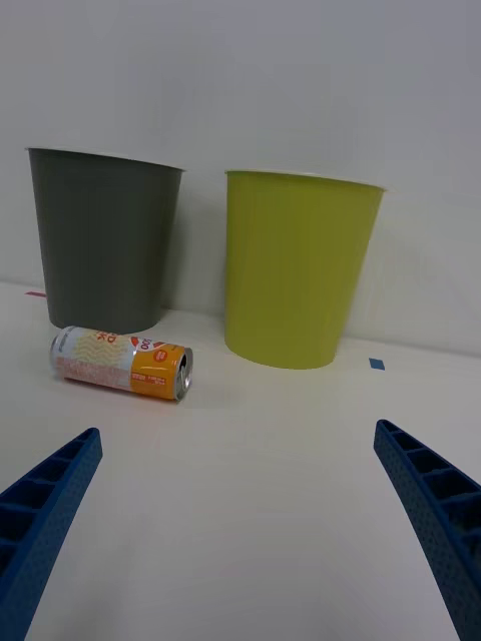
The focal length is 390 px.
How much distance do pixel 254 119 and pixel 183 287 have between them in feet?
0.939

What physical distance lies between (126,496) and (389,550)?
0.173 m

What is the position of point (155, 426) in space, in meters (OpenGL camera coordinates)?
(-0.073, -0.092, -0.345)

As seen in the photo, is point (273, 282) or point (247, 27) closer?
point (273, 282)

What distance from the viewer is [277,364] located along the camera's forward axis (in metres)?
0.498

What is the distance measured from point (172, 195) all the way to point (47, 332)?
249mm

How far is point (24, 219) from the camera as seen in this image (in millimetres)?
685

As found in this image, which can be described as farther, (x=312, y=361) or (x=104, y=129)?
(x=104, y=129)

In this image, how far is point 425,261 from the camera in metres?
0.604

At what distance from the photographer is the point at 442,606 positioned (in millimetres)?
213

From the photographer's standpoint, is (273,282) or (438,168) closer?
(273,282)

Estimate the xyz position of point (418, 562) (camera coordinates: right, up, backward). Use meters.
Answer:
(0.110, -0.148, -0.238)

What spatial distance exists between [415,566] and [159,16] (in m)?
0.697

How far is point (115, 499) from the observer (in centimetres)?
25.9

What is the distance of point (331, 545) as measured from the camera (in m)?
0.243

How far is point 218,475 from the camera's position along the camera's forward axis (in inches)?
11.54

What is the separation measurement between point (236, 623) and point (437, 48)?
659mm

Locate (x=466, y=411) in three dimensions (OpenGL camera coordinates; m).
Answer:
(0.257, -0.101, -0.440)

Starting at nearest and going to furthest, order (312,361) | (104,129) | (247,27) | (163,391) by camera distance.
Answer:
1. (163,391)
2. (312,361)
3. (247,27)
4. (104,129)

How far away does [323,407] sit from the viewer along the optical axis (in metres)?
0.412

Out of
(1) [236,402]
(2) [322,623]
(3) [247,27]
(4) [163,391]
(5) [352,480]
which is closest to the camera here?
(2) [322,623]

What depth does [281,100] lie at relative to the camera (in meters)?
0.563

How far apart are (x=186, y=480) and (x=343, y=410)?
0.643ft
